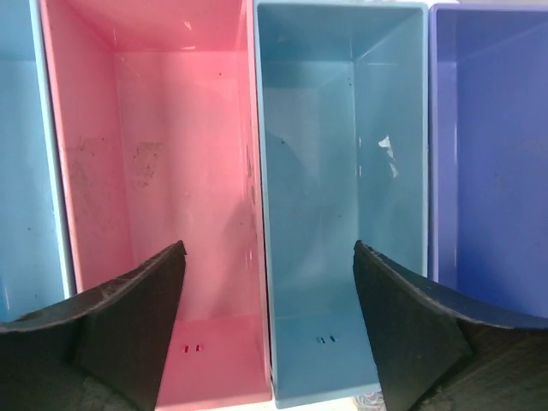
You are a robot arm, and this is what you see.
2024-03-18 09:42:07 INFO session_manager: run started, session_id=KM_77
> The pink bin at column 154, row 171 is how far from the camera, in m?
0.197
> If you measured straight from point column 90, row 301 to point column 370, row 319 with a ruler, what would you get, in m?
0.094
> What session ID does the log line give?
The log line gives the session ID as KM_77.
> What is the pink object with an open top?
An empty bin
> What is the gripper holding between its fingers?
Nothing, it looks empty
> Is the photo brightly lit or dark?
Brightly lit
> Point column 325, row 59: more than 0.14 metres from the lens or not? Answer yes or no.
yes
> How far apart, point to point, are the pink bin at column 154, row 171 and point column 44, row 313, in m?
0.128
